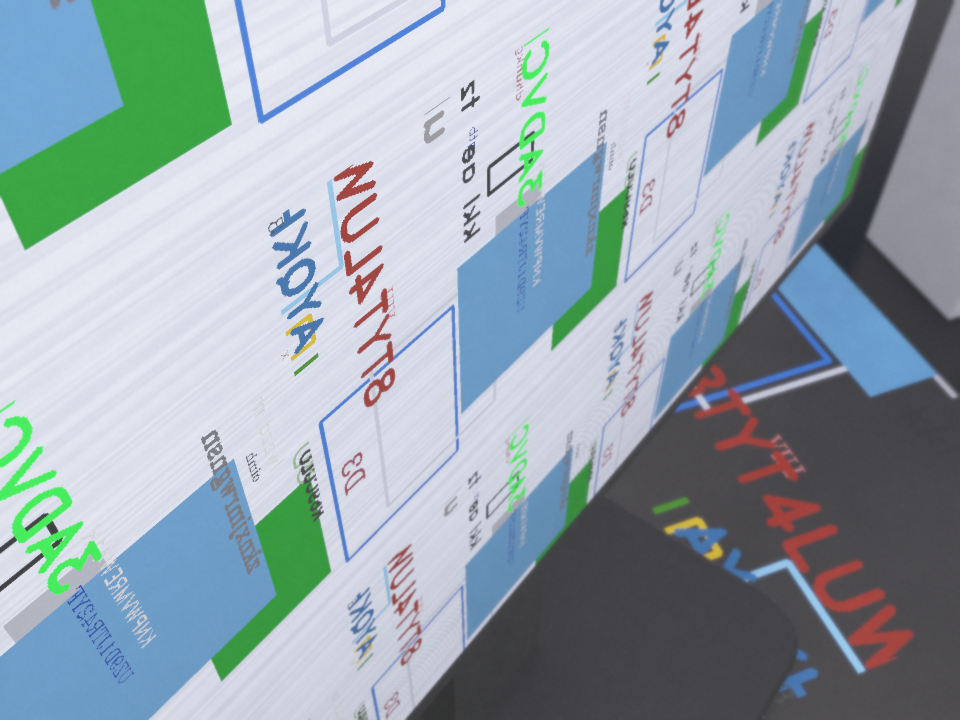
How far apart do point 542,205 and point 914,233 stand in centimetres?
185.9

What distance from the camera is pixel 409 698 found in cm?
28.5

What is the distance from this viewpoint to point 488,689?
15.33 inches

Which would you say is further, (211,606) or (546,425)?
(546,425)

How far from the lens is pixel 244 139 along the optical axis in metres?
0.13

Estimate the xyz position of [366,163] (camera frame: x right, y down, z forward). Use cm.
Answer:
(-1.7, -3.0, 15.1)

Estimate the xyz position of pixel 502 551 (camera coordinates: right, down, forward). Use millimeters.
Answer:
(7, 57, 291)

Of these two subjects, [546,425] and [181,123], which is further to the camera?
[546,425]

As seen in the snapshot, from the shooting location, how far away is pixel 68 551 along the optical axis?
0.451 feet

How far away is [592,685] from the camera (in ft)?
1.33

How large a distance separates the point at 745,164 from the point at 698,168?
0.04 metres

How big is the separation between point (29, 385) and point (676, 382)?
0.28 m

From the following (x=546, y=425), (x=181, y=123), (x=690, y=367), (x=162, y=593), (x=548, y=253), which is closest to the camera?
(x=181, y=123)

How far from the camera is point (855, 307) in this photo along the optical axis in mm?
570

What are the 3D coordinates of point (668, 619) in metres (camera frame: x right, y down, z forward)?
(0.082, 0.113, 0.426)

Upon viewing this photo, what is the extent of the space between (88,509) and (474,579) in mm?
161

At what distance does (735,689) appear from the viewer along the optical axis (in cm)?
40.5

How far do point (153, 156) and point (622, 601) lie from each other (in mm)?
356

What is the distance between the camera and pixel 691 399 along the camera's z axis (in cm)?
52.3

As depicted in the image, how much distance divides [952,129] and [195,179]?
6.030 ft

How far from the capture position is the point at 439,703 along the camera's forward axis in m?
0.37

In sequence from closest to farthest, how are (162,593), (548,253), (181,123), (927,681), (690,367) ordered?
(181,123)
(162,593)
(548,253)
(690,367)
(927,681)
